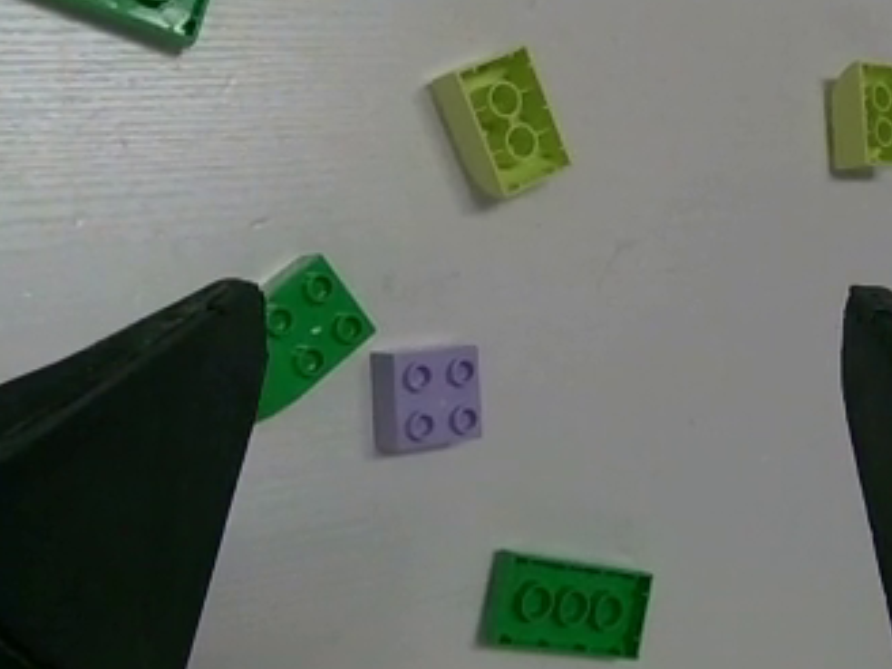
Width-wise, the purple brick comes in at 4cm.
